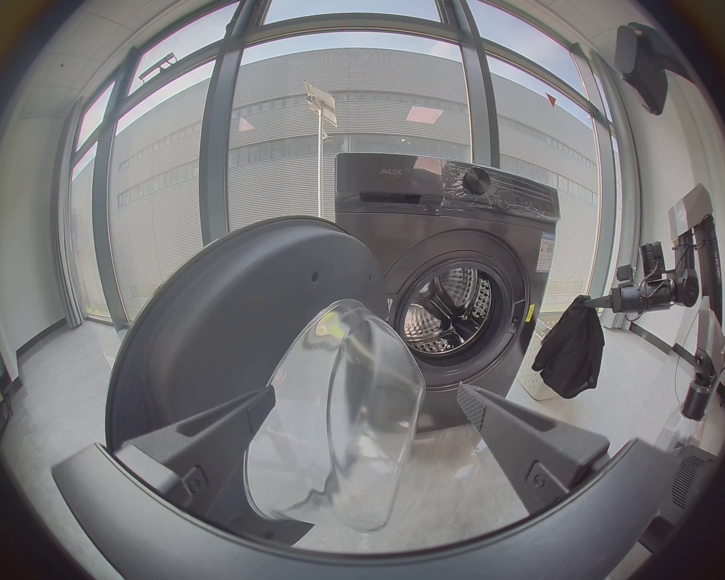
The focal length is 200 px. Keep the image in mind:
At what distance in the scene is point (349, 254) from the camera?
19.9 cm

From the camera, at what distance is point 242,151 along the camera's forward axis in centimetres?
86.8

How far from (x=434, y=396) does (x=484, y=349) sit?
0.208 meters

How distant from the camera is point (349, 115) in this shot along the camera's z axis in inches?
33.18

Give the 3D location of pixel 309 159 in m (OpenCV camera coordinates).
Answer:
(-0.277, -0.692, 0.910)

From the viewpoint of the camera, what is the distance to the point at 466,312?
2.570ft

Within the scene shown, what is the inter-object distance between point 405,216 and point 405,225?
0.061 feet

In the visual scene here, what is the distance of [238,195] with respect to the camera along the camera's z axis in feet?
3.081

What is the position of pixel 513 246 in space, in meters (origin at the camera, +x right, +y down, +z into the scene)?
(0.375, -0.107, 0.407)

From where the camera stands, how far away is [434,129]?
0.865m

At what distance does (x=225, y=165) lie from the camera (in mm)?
867

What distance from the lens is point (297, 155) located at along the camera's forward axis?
899 millimetres

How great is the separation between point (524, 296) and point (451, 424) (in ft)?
1.685

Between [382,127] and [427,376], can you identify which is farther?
[382,127]

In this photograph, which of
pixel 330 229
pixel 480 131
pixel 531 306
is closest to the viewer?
pixel 330 229

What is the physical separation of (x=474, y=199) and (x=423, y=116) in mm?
912

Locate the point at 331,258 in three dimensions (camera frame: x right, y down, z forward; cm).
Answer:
(-2.7, -2.9, 17.6)

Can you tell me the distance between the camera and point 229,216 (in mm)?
969

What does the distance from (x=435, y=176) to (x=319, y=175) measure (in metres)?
0.784

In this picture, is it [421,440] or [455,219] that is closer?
[455,219]

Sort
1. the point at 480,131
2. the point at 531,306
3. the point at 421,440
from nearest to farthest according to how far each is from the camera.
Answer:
the point at 531,306 → the point at 421,440 → the point at 480,131

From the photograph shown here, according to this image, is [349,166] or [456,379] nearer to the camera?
[349,166]

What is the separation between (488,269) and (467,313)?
412mm
